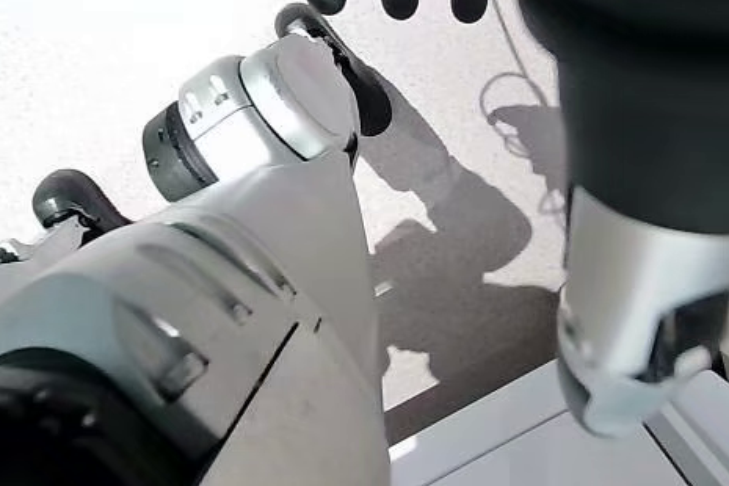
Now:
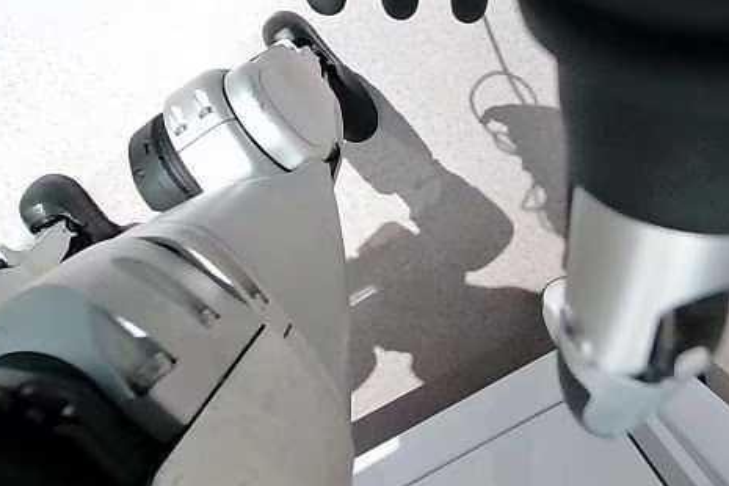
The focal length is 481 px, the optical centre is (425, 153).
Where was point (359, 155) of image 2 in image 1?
[373, 150]
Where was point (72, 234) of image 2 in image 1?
[85, 229]
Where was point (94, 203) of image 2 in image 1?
[107, 198]
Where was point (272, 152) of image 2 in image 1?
[289, 140]
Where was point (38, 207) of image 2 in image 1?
[50, 202]
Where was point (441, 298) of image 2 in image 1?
[456, 296]
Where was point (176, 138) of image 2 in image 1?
[191, 126]
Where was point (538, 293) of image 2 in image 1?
[555, 292]
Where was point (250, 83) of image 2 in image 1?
[266, 69]
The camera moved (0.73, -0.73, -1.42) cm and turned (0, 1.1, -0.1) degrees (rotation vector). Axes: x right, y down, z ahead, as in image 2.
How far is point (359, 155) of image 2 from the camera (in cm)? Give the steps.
Same point in image 1: (373, 150)
Lens distortion: small
Without the rotation = (373, 150) rotated by (0, -1.1, 0.1) degrees = (364, 150)
Disparity in x = 364 − 359 = 5 px, too small to triangulate
Estimated depth ≈ 70.9 cm
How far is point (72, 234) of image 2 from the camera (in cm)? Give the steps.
Same point in image 1: (85, 229)
Lens distortion: too large to triangulate
Estimated depth ≈ 60.0 cm
